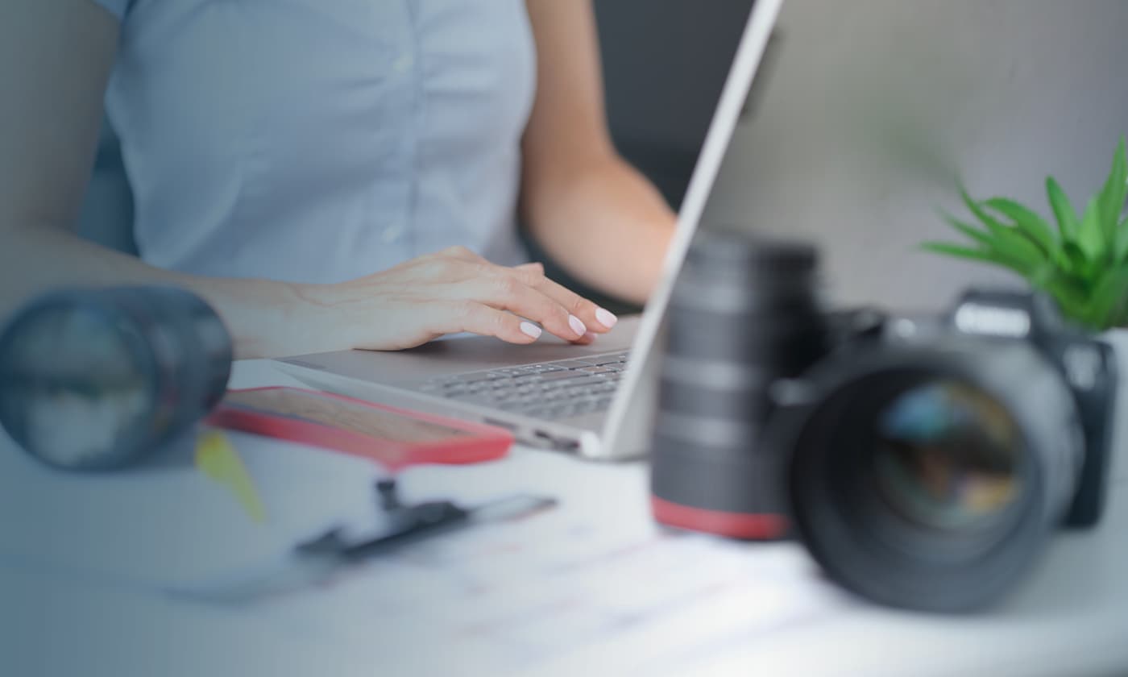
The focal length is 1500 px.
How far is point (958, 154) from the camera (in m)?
0.662
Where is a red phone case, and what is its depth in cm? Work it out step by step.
Position in the image: (364, 442)
Endpoints: (211, 415), (507, 451)
Size in pixels = √((507 - 211)² + (451 - 415)²) = 298 px
Real size ≈ 13.6 cm
Distance from the camera = focal length · real size / size in pixels = 1500 · 13.6 / 298 = 68.5 cm
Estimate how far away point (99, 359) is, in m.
0.620
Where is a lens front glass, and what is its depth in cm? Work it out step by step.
Position in the image: (947, 456)
Endpoints: (889, 400), (1004, 512)
Size in pixels = √((1004 - 889)² + (512 - 400)²) = 161 px
Real size ≈ 5.9 cm
Distance from the camera = focal length · real size / size in pixels = 1500 · 5.9 / 161 = 55.0 cm
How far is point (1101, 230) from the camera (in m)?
0.667
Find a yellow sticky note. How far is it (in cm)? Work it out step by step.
Position in the image: (228, 471)
Endpoints: (201, 434), (265, 521)
Size in pixels = √((265 - 201)² + (521 - 434)²) = 108 px
Real size ≈ 4.8 cm
Distance from the camera = focal length · real size / size in pixels = 1500 · 4.8 / 108 = 66.7 cm
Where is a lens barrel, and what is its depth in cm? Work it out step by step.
Position in the image: (730, 381)
Endpoints: (705, 530), (755, 239)
Size in pixels = √((755 - 705)² + (530 - 239)²) = 295 px
Real size ≈ 11.1 cm
Distance from the camera = focal length · real size / size in pixels = 1500 · 11.1 / 295 = 56.4 cm
